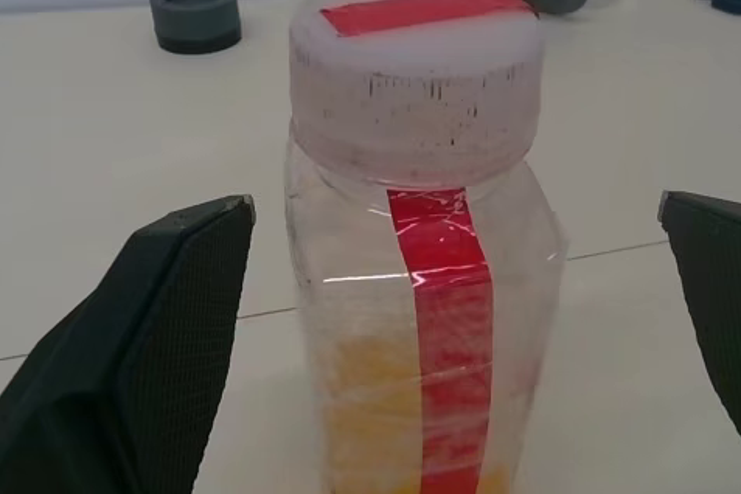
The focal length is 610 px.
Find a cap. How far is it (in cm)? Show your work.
Location: (194, 14)
Edges: (153, 22), (238, 12)
Span in the image = √((238 − 153)² + (22 − 12)²) = 86 px
Real span ≈ 6.0 cm
Depth = focal length × real span / span in the image = 610 × 6.0 / 86 = 42.6 cm
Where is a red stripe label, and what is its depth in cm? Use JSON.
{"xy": [435, 232], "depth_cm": 8.4}
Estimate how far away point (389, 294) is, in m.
0.082
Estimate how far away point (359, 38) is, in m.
0.075
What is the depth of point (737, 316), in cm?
8.0
